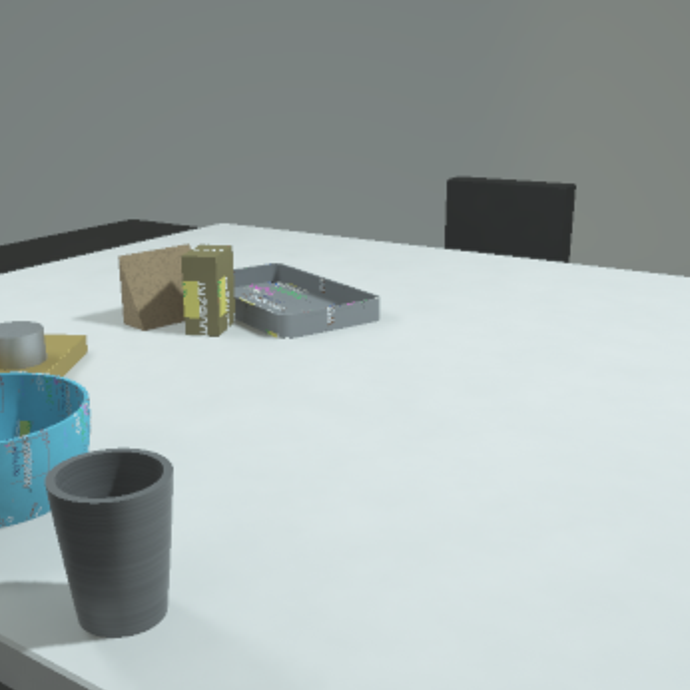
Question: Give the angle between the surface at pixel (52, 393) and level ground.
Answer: 87 degrees

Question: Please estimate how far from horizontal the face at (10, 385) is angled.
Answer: 88 degrees

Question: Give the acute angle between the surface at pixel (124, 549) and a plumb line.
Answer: 6 degrees

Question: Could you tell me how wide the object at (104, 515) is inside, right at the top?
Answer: 50 millimeters

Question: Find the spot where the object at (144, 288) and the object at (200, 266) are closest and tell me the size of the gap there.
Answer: 10 millimeters

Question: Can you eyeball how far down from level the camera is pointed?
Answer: 17 degrees

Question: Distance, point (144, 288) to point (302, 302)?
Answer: 179 millimeters

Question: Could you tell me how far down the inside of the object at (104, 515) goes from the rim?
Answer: 70 millimeters

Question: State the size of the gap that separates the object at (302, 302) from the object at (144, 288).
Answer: 10 millimeters

